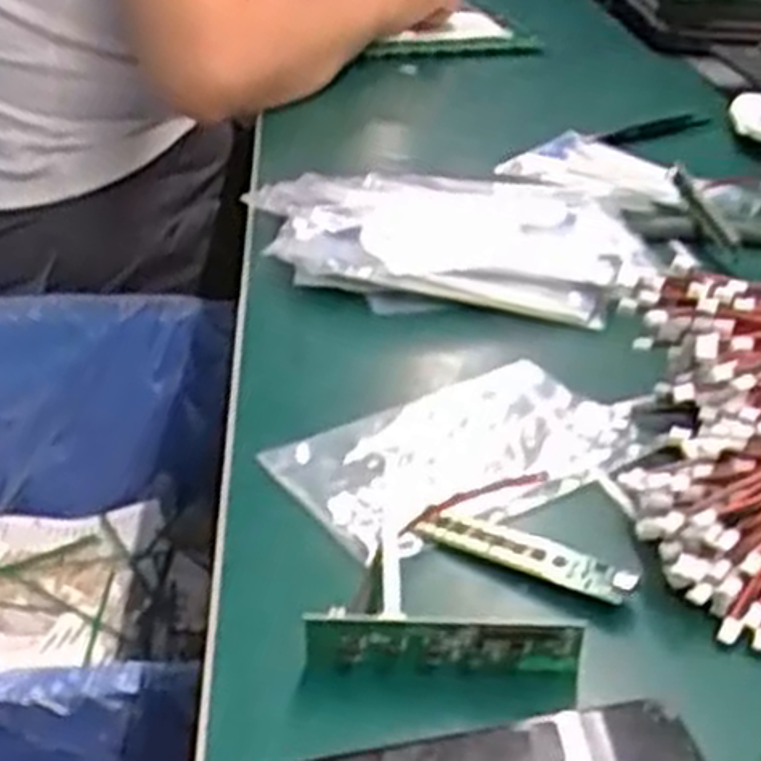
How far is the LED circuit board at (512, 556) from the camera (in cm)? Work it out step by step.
Edges: (429, 519), (631, 590)
Physical size ~ 7.3 cm
Size in the image = sqrt((631 - 429)**2 + (590 - 519)**2) = 214 px
Focal length ~ 1240 px
Depth = focal length * physical size / size in the image = 1240 * 7.3 / 214 = 42.3 cm
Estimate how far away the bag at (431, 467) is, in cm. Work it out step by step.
Edges: (312, 518), (633, 400)
Physical size ~ 13.3 cm
Size in the image = sqrt((633 - 312)**2 + (518 - 400)**2) = 342 px
Depth = focal length * physical size / size in the image = 1240 * 13.3 / 342 = 48.2 cm
